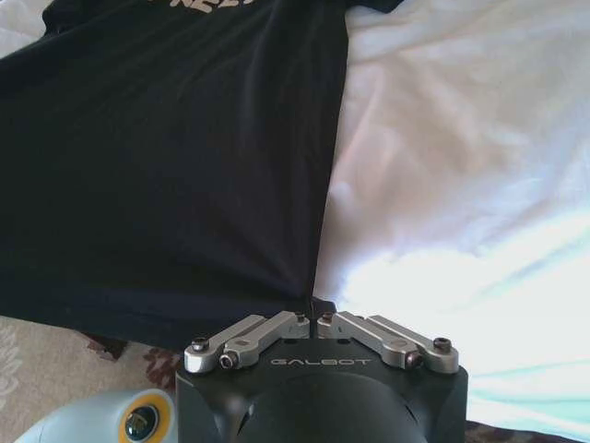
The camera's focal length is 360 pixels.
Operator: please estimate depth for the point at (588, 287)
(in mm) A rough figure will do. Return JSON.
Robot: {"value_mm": 213}
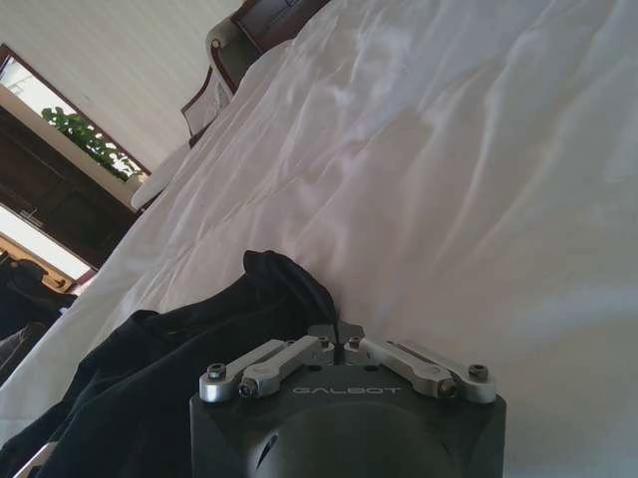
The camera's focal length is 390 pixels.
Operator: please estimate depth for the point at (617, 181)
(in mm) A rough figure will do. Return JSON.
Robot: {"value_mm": 170}
